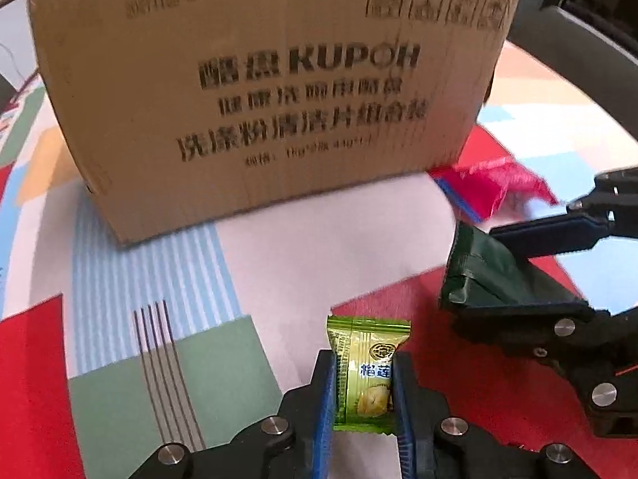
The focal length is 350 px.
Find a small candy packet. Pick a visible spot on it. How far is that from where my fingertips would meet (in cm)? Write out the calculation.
Where the fingertips would meet: pixel (363, 364), depth ≈ 13.1 cm
Small candy packet: pixel (363, 344), depth ≈ 12.1 cm
Ahead = object depth - fingertip depth = 12.1 - 13.1 = -1.0 cm
Right of the fingertips ≈ 0.0 cm
Down from the fingertips ≈ -1.0 cm
Total distance = √(ahead² + right² + down²) = √((-1.0)² + 0.0² + (-1.0)²) = 1.4 cm
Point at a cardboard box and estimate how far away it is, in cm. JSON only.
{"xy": [220, 73], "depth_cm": 11.4}
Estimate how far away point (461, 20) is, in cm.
13.1
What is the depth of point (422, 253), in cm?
19.3
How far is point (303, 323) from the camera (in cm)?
16.1
